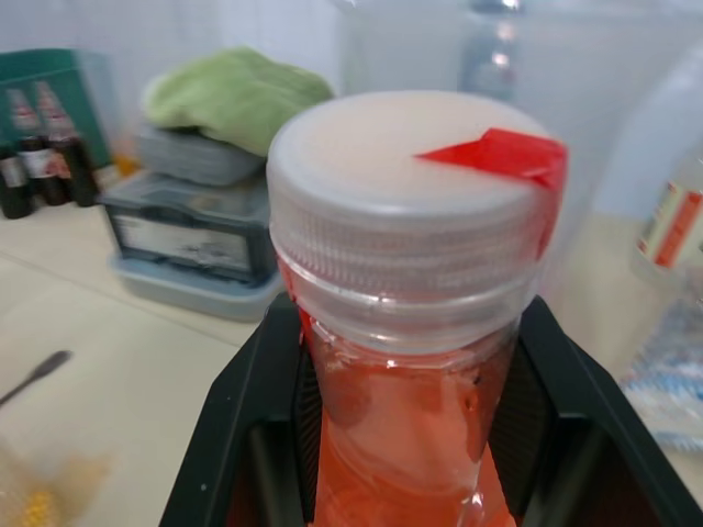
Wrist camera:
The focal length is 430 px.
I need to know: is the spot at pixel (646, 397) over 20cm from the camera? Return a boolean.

True

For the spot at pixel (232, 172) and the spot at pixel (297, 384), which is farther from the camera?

The spot at pixel (232, 172).

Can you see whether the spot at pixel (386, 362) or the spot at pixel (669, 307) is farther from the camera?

The spot at pixel (669, 307).

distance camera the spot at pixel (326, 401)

Approximately 7cm.

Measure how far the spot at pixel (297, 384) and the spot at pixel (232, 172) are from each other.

Approximately 36cm.

